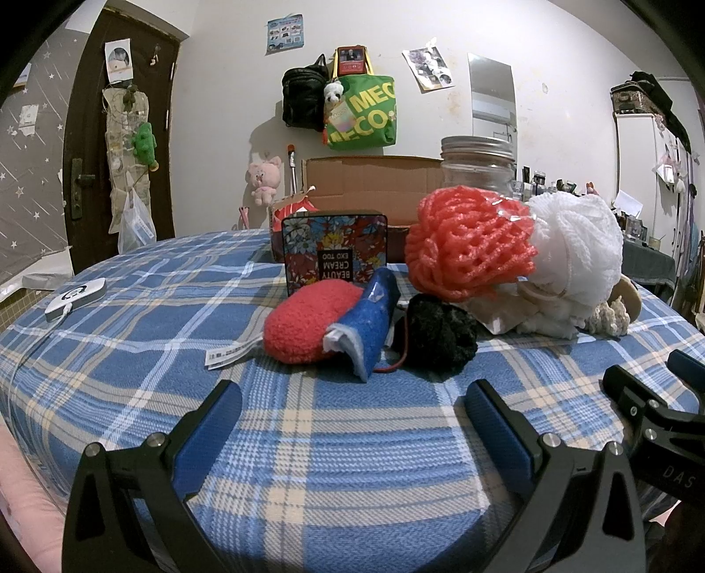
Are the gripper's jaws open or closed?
The gripper is open.
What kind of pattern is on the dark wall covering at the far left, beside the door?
White stars
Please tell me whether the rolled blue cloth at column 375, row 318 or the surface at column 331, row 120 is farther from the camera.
The surface at column 331, row 120.
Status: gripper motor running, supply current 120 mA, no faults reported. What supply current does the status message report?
120 mA
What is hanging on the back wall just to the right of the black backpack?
A green bag with yellow lettering
